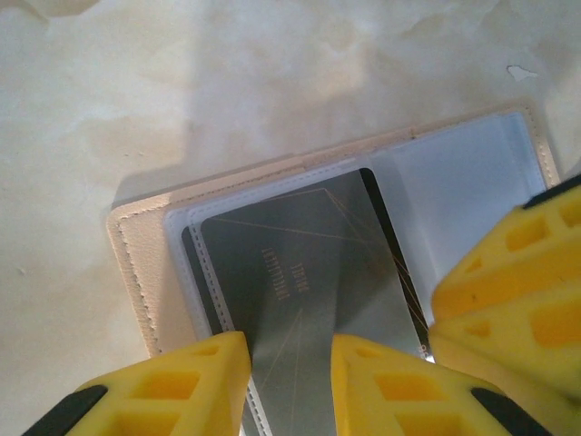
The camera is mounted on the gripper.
camera-to-pixel (x=548, y=122) minus camera-to-pixel (x=553, y=193) (mm)? A rough figure will do. Answer: 57 mm.
camera distance: pixel (x=505, y=336) less than pixel (x=421, y=150)? Reply YES or NO. Answer: YES.
What distance is pixel (x=551, y=143) from the camera at (mm)? A rough figure will do. Answer: 149 mm.
Which has the larger distance to the camera, pixel (x=561, y=248) or the dark metallic credit card at (x=309, y=263)? Answer: The dark metallic credit card at (x=309, y=263).
how far between pixel (x=553, y=193) and the dark metallic credit card at (x=309, y=263)
I need it in mm. A rough figure will do. Answer: 68 mm.
